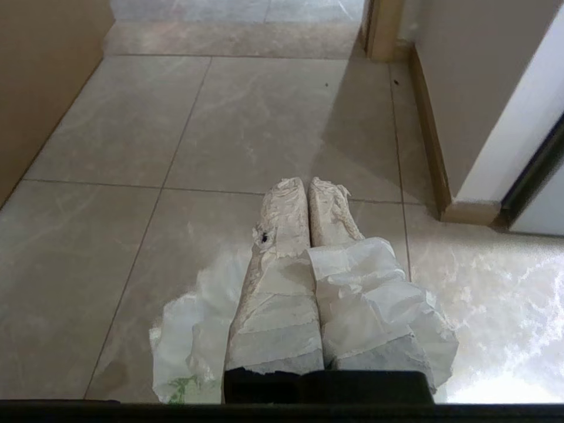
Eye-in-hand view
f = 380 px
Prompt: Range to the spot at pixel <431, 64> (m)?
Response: About 1.06 m from the camera.

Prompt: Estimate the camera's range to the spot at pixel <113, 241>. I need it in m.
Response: 0.88 m.

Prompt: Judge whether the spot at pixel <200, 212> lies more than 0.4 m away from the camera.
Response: yes

